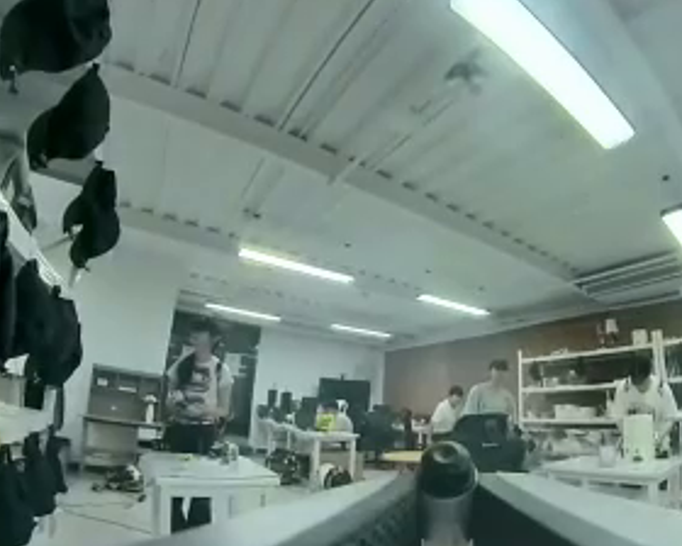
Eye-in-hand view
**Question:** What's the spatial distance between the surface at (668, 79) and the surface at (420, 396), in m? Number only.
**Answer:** 5.00

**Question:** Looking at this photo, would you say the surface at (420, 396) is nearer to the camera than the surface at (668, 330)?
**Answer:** No.

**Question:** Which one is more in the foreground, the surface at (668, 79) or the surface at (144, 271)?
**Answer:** surface at (668, 79)

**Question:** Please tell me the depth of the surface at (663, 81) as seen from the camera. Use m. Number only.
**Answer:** 1.39

